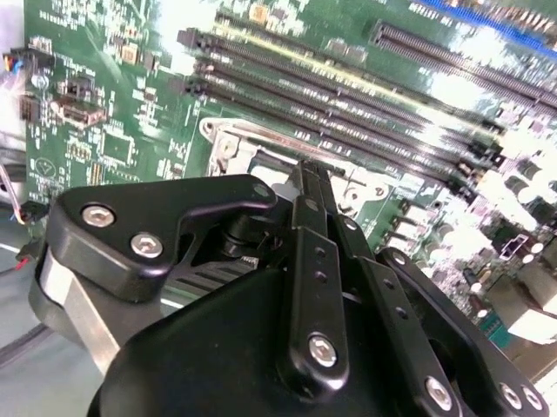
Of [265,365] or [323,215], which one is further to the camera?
[323,215]

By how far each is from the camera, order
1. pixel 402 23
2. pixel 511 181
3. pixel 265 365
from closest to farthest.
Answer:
pixel 265 365 → pixel 402 23 → pixel 511 181

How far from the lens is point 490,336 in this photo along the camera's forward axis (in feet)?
0.698

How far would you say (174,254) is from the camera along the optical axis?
0.076 meters

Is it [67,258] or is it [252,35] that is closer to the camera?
[67,258]

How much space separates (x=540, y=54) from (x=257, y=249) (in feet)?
0.480

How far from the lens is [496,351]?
93 mm

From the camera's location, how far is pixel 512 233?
0.175 meters

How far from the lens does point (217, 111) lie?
17.0cm

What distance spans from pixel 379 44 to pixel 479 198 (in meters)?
0.083

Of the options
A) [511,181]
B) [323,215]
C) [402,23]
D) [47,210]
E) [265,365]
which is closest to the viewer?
[265,365]

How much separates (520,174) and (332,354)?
0.520 feet

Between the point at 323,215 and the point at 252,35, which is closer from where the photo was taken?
the point at 323,215

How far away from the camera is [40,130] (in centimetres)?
18.6

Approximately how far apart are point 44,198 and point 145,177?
70mm

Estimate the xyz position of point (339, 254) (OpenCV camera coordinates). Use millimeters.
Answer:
(20, 16, 111)

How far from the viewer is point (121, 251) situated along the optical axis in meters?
0.069

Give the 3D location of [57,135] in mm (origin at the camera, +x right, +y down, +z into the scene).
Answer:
(-120, -39, 186)

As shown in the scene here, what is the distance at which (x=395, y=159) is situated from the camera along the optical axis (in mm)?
171

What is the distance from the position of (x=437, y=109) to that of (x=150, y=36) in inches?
5.38

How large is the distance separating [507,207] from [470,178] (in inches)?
1.45

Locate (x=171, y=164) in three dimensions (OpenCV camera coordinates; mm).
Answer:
(-57, -23, 187)

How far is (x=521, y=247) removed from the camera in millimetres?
181
